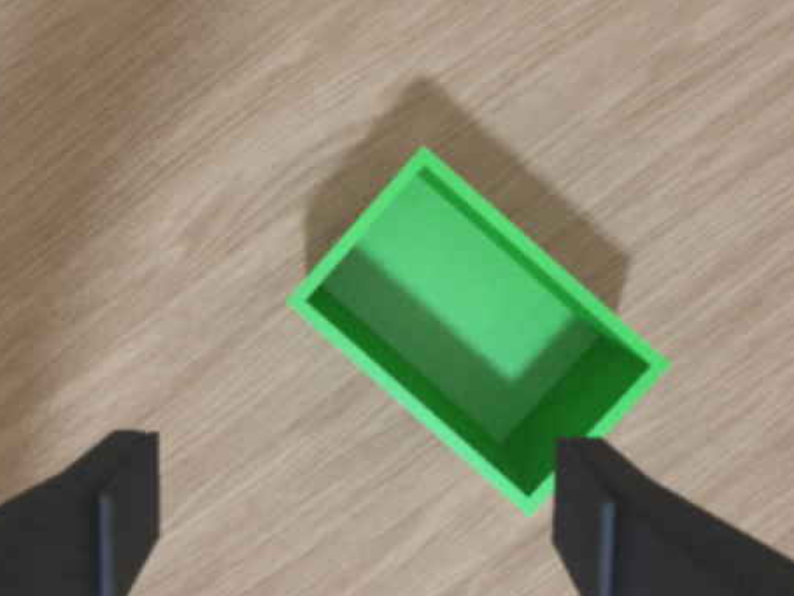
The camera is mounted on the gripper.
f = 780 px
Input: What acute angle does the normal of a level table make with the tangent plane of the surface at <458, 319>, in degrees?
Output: 90
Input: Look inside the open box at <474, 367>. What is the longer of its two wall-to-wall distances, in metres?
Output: 0.15
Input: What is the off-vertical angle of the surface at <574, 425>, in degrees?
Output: 0
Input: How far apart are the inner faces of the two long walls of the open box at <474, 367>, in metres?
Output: 0.09
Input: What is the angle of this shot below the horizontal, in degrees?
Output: 84
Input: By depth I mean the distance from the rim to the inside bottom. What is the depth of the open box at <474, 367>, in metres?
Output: 0.10
